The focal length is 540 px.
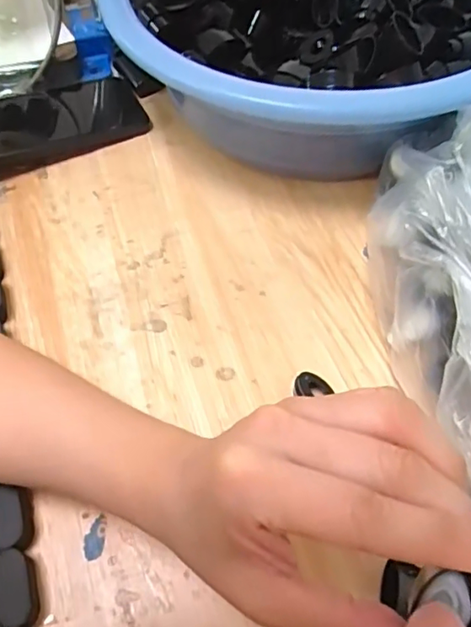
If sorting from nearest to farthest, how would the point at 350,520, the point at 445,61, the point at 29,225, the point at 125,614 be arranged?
the point at 350,520 < the point at 125,614 < the point at 445,61 < the point at 29,225

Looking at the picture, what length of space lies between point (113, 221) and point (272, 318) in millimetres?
151

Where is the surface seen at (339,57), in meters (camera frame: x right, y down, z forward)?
(0.069, -0.170, 0.362)

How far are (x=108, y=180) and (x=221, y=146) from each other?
0.10 metres

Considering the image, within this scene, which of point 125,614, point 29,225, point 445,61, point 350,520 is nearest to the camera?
point 350,520

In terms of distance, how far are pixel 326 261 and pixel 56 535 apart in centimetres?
26.2

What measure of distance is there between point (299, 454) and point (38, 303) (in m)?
0.27

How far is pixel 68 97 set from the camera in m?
0.55

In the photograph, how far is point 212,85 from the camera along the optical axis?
0.34 metres

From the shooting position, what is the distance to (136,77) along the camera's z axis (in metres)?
0.52

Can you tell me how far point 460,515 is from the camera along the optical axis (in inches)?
6.35

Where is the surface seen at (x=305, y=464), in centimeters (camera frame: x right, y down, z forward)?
(2.2, 4.8, 17.2)

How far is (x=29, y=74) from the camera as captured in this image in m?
0.48

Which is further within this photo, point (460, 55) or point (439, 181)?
point (460, 55)

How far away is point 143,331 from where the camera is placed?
1.211ft

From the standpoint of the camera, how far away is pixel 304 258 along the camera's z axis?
0.41 m

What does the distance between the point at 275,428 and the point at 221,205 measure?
0.29 m

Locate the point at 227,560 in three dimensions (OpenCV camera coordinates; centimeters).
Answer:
(-0.3, 8.5, 18.5)

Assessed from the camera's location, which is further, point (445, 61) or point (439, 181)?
point (445, 61)

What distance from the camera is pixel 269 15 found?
0.43 meters

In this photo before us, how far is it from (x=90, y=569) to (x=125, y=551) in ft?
0.07

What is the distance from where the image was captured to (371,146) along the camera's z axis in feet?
1.32

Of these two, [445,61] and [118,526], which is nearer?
[118,526]
